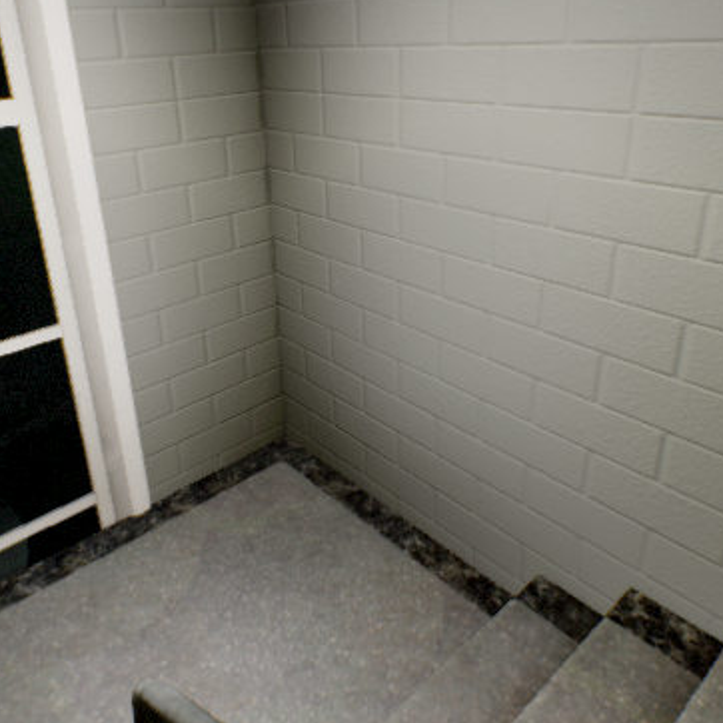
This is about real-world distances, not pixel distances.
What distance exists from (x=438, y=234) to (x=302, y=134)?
2.52ft

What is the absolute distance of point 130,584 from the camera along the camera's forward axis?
8.45ft

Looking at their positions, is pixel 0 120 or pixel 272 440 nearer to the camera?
pixel 0 120

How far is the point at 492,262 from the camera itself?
2.05 metres

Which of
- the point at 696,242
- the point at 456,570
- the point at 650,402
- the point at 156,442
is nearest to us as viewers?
the point at 696,242

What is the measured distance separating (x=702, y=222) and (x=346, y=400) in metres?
1.69

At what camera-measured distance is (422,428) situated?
2.59 meters

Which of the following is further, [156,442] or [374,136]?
[156,442]

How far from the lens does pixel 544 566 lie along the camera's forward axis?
2.37 metres

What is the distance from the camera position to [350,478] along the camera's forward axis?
3106 mm

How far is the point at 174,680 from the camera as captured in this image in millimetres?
2235

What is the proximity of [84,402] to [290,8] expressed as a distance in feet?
6.01

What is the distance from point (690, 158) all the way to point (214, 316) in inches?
77.7

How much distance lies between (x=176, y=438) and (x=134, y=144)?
4.36 ft

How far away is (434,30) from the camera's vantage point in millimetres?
1878

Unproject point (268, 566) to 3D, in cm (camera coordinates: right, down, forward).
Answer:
(-38, 80, 266)

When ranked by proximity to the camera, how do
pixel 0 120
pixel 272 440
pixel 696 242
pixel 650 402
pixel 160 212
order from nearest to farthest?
1. pixel 696 242
2. pixel 650 402
3. pixel 0 120
4. pixel 160 212
5. pixel 272 440

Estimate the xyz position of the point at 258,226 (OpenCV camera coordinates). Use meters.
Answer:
(-0.47, -0.62, 2.83)

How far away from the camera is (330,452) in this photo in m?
3.16

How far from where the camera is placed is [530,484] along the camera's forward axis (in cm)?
228

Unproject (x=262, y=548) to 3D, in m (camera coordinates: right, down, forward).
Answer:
(-0.42, 0.75, 2.74)

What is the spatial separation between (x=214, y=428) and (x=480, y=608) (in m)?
1.39
